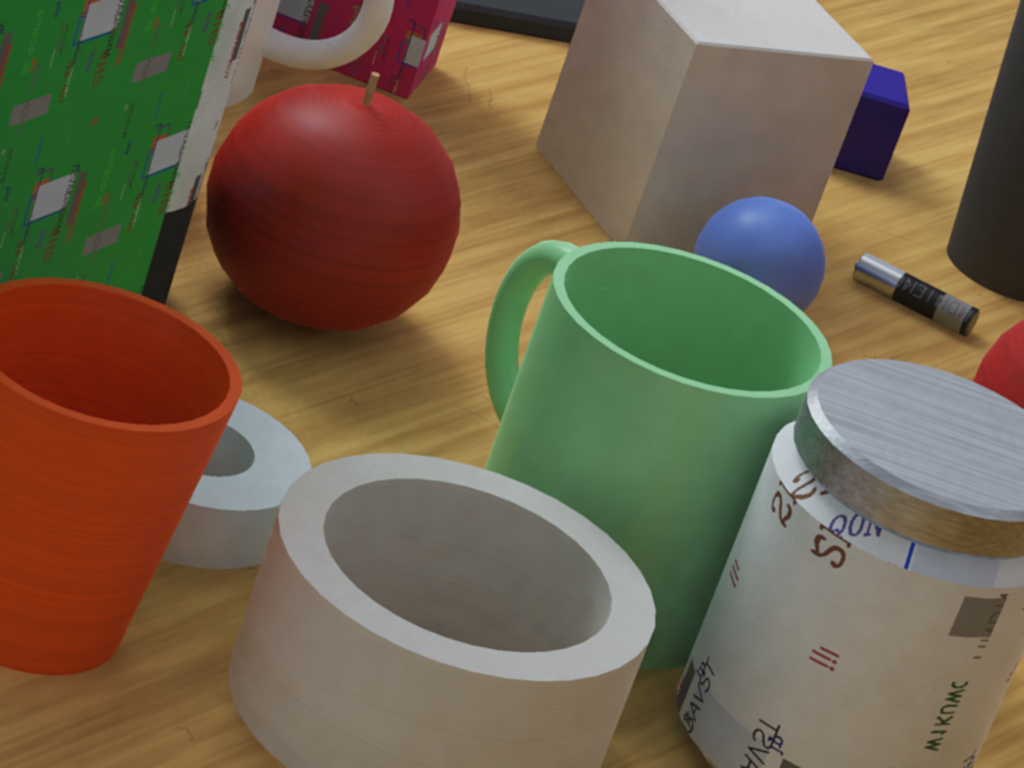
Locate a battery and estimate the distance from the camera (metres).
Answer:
[915, 294], 1.270 metres

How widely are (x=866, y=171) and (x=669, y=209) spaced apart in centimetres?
14.2

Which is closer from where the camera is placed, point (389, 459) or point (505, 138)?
point (389, 459)

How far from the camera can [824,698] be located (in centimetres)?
95.7

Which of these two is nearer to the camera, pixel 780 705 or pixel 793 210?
pixel 780 705

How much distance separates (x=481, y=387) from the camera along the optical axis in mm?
1135

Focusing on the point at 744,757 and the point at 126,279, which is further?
the point at 126,279

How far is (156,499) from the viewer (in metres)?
0.909

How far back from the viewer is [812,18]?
1258 millimetres

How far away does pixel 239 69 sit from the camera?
1245 mm

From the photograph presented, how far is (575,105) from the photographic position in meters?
1.275

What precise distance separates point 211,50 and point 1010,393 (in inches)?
10.72

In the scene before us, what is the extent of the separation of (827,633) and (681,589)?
70 millimetres

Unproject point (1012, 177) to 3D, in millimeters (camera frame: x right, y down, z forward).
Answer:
(172, -71, 1290)

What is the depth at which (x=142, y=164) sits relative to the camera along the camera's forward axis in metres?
1.011

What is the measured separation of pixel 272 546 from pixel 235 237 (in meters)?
0.186

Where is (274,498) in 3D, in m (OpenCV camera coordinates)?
(-0.063, 0.031, 1.003)

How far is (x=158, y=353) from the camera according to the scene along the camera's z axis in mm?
948
